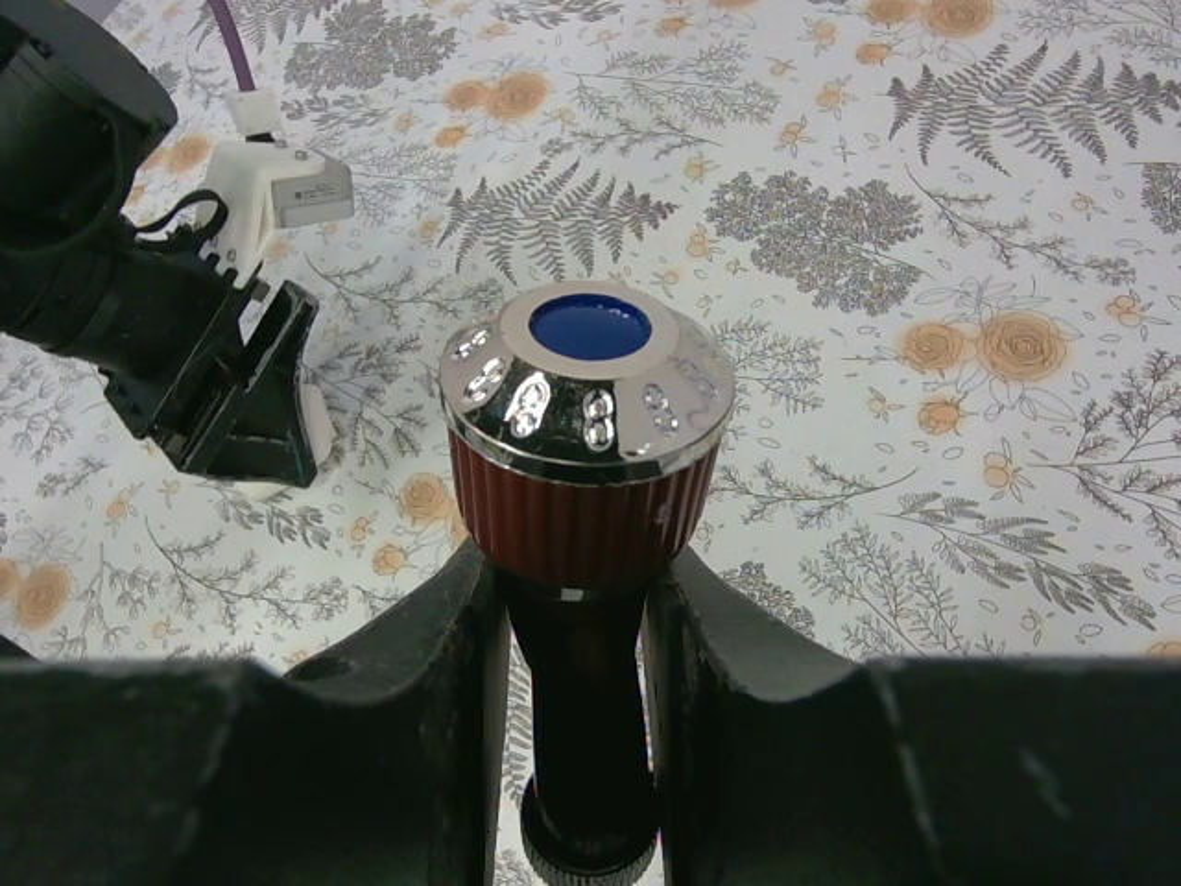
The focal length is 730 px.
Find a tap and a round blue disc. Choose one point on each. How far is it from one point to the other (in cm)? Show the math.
Tap: pixel (585, 504), depth ≈ 8.6 cm
Round blue disc: pixel (589, 327), depth ≈ 9.3 cm
Difference across the image ≈ 2.2 cm
Depth difference = 9.3 - 8.6 = 0.7 cm
Straight-line distance = sqrt(difference across the image^2 + depth difference^2) = sqrt(2.2^2 + 0.7^2) = 2.3 cm
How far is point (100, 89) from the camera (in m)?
0.233
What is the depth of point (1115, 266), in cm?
36.2
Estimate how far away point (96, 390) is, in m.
0.499
